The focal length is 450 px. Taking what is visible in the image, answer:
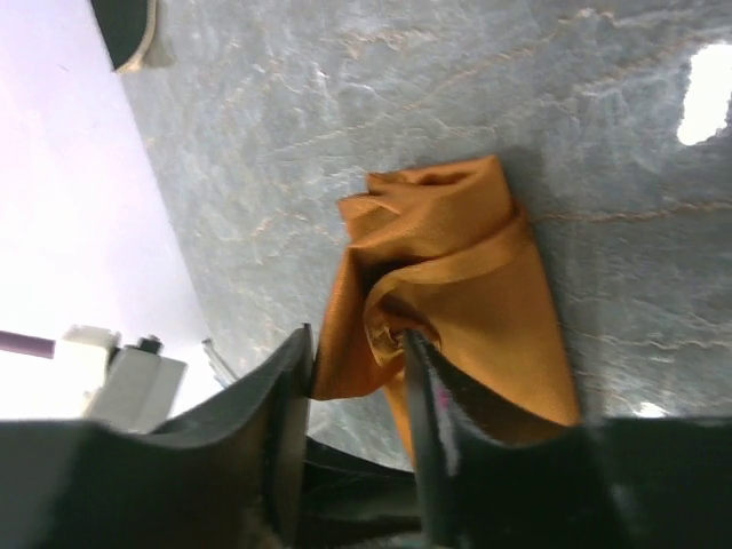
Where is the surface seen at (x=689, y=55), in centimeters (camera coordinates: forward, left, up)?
(8.9, -6.5, 4.4)

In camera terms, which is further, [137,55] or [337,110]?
[137,55]

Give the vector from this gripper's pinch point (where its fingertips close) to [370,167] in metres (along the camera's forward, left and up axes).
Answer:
(0.041, -0.004, 0.067)

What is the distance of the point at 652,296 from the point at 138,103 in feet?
1.72

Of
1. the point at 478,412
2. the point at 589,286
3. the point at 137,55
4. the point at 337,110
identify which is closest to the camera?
the point at 478,412

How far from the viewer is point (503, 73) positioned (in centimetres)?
12.3

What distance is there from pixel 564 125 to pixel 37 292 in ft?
2.26

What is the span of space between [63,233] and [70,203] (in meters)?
0.04

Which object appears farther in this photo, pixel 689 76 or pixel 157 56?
pixel 157 56

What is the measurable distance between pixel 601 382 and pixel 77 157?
644mm

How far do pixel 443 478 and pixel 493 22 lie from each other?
11.4 centimetres

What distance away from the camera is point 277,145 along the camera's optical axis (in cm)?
25.2

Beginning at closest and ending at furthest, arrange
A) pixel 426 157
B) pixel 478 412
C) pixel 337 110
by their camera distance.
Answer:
pixel 478 412 < pixel 426 157 < pixel 337 110

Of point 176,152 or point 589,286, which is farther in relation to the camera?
point 176,152

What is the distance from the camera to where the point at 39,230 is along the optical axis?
572 mm

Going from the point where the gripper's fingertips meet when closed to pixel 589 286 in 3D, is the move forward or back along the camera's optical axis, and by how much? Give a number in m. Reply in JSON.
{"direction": "back", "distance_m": 0.022}

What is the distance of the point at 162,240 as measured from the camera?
0.66 meters

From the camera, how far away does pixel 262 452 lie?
0.247 ft

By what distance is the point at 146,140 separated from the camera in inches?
20.46

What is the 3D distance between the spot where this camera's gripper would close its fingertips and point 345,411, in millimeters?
194

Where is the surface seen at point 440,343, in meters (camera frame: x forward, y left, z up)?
(0.162, -0.028, -0.025)

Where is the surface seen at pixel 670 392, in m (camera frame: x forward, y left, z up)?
(0.119, -0.083, -0.032)

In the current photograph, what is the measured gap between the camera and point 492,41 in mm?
122

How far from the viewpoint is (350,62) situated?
174 mm

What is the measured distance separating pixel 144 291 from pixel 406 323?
2.037ft

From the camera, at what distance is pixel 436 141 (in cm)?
15.3

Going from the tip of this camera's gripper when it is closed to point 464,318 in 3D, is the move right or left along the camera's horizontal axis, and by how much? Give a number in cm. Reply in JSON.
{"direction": "right", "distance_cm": 3.5}
